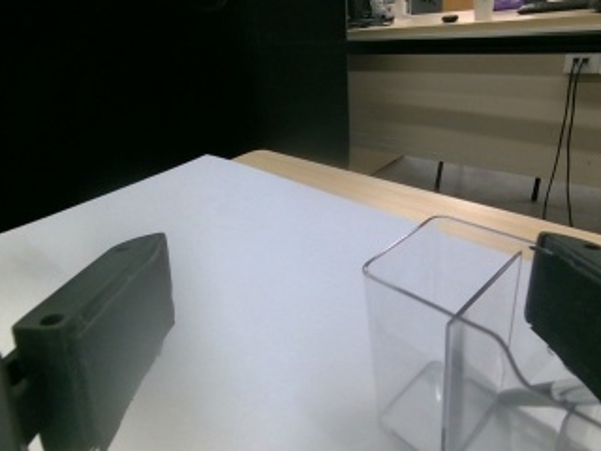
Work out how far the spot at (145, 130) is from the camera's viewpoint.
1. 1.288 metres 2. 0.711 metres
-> 1
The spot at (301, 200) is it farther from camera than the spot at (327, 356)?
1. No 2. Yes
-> 2
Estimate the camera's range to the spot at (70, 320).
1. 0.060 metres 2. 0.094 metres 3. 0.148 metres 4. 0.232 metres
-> 1
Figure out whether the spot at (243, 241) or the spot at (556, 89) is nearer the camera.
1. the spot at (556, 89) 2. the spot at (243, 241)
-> 2
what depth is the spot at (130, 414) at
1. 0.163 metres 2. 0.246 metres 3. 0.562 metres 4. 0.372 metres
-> 2
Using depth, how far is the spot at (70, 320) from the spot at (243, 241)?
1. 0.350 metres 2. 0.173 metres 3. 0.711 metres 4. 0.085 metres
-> 1
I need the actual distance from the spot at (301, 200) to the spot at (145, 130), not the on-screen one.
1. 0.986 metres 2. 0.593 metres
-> 1
